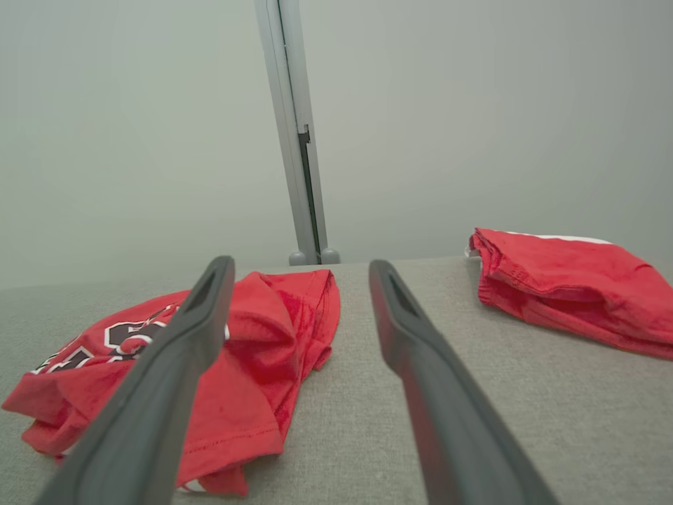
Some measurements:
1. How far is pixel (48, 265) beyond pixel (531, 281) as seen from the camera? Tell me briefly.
Around 52.2 cm deeper.
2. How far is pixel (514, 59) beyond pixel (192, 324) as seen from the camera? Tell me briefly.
Around 48.3 cm deeper.
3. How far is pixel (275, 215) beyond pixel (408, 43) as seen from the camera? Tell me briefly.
Around 14.0 cm deeper.
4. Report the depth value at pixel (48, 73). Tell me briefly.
Around 59.3 cm.
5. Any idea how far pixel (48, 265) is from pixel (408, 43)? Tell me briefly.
~95.3 cm
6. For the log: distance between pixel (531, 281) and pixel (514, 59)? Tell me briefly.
About 45.3 cm.
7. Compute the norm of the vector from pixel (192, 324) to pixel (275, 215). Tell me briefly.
I get 63.3 cm.
